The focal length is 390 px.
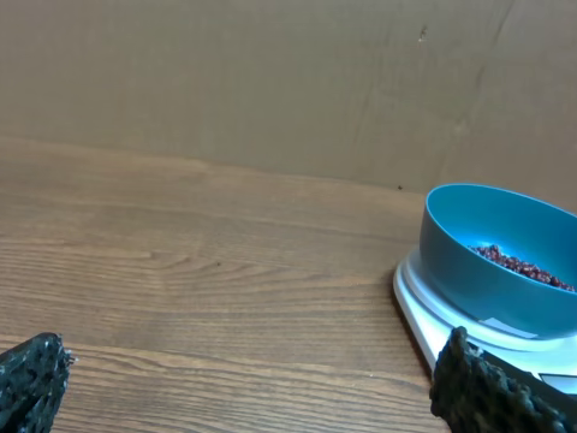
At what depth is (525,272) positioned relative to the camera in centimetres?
37.3

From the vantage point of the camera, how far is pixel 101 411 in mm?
238

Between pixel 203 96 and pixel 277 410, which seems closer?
pixel 277 410

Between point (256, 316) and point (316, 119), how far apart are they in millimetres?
346

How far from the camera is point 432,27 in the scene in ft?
1.746

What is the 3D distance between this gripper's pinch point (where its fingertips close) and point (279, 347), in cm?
23.1

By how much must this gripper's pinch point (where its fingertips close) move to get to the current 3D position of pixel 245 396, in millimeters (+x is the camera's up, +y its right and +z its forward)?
(-91, -21, 175)

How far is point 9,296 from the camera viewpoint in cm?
30.0

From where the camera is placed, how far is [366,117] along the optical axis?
588 mm

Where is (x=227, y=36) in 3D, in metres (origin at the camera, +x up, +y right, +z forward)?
(0.242, -0.082, 0.519)

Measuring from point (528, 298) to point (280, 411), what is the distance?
0.189 meters

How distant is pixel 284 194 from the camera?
21.76 inches

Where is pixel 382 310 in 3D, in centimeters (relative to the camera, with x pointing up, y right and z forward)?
(-8.9, 8.8, 37.7)

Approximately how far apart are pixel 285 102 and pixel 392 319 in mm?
344

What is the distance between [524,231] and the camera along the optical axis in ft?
1.357

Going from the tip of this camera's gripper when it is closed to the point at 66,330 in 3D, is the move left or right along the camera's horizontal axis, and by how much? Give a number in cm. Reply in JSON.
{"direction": "left", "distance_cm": 16.1}

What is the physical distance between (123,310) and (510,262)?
1.169ft

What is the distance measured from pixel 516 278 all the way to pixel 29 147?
0.609 metres

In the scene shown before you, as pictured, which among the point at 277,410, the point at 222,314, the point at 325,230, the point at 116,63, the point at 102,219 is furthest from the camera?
the point at 116,63

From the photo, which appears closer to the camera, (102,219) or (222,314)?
(222,314)

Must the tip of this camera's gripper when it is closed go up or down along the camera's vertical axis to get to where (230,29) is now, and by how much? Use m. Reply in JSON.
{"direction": "up", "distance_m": 0.283}

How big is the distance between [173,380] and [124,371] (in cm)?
3.6

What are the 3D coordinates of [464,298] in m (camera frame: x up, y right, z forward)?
(-0.065, 0.137, 0.317)

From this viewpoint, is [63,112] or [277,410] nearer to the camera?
[277,410]

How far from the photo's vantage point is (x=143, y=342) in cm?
29.0

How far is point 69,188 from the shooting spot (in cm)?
46.3

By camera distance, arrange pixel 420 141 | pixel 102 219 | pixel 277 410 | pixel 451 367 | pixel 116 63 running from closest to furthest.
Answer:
pixel 451 367
pixel 277 410
pixel 102 219
pixel 116 63
pixel 420 141
